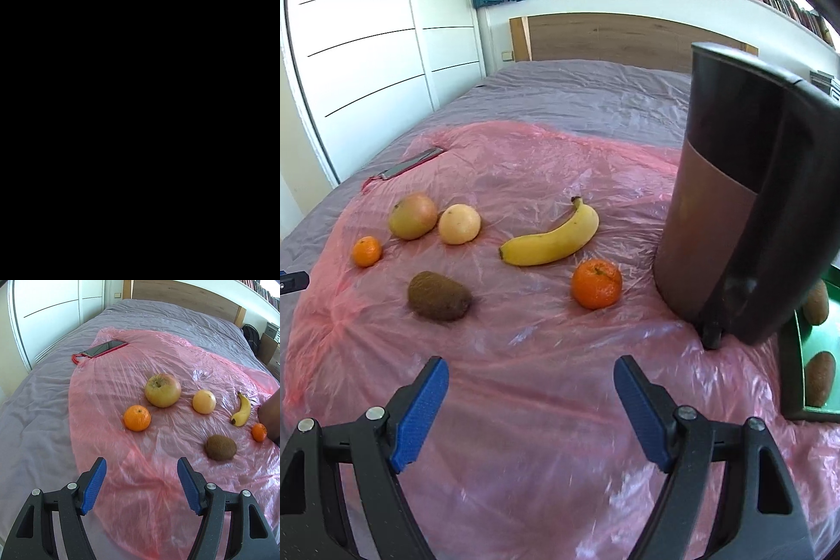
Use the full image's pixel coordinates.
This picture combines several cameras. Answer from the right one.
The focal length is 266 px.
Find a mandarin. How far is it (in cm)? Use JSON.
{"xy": [597, 282], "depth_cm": 23.1}
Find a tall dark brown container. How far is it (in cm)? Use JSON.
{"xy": [750, 193], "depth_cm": 11.1}
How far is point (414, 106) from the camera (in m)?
1.002
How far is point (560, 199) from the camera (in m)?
0.324
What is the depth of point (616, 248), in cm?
28.5
